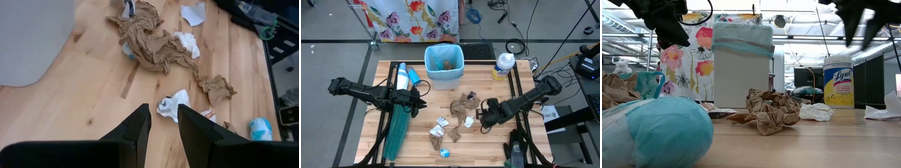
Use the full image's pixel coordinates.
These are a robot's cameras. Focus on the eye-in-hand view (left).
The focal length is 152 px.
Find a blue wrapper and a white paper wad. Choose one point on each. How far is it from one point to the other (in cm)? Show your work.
Blue wrapper: pixel (259, 128), depth ≈ 30.7 cm
White paper wad: pixel (173, 105), depth ≈ 28.5 cm
Gap in the image plane ≈ 18.8 cm
Depth gap = 30.7 - 28.5 = 2.2 cm
Straight-line distance = √(gap in the image plane² + depth gap²) = √(18.8² + 2.2²) = 18.9 cm
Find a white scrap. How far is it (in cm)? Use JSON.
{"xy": [193, 14], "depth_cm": 45.9}
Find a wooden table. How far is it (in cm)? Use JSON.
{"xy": [84, 98], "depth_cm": 25.5}
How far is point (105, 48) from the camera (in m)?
0.313
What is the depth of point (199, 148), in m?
0.071
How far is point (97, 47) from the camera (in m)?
0.308
